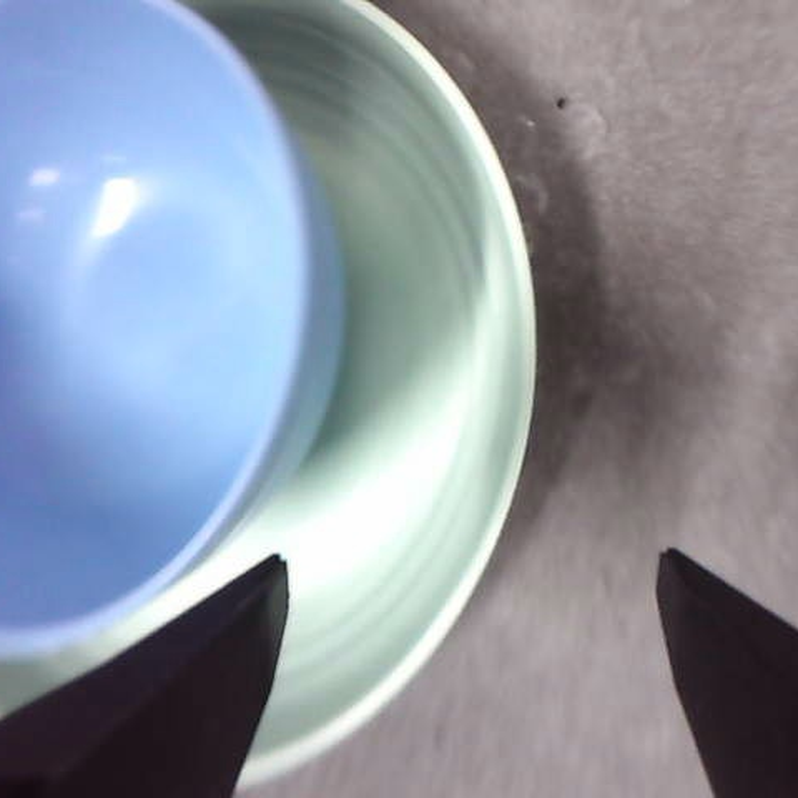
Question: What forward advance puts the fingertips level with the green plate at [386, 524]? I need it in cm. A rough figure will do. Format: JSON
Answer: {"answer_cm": 6}

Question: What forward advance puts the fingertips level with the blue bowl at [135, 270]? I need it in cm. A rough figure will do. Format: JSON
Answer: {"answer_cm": 10}

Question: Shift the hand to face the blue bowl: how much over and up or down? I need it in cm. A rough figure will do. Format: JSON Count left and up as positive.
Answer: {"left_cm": 9, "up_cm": 3}

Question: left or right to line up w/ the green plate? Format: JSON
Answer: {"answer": "left"}

